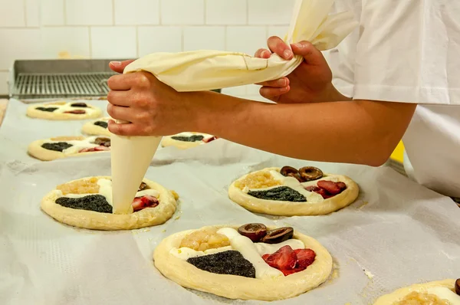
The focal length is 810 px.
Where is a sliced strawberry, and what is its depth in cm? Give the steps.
Location: (282, 258)
Endpoints: (264, 260), (296, 256)
Size in the image = sqrt((296 - 264)^2 + (260 - 256)^2) = 32 px
Actual size: about 3.1 cm
Depth = focal length * actual size / size in the image = 810 * 3.1 / 32 = 78.5 cm
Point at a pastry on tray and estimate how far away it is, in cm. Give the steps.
Location: (244, 261)
Endpoints: (153, 257), (331, 266)
Size in the image = sqrt((331 - 153)^2 + (266 - 257)^2) = 178 px
Actual size: about 17.0 cm
Depth = focal length * actual size / size in the image = 810 * 17.0 / 178 = 77.4 cm
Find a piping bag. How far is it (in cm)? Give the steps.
Location: (129, 167)
Endpoints: (118, 213), (129, 122)
Size in the image = sqrt((129 - 118)^2 + (213 - 122)^2) = 92 px
Actual size: about 9.3 cm
Depth = focal length * actual size / size in the image = 810 * 9.3 / 92 = 81.9 cm
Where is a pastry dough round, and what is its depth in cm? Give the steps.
Location: (239, 282)
Endpoints: (155, 265), (326, 277)
Size in the image = sqrt((326 - 155)^2 + (277 - 265)^2) = 171 px
Actual size: about 15.8 cm
Depth = focal length * actual size / size in the image = 810 * 15.8 / 171 = 74.8 cm
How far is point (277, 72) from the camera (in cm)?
76.7
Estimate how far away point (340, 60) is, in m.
1.029
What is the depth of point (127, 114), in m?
0.749
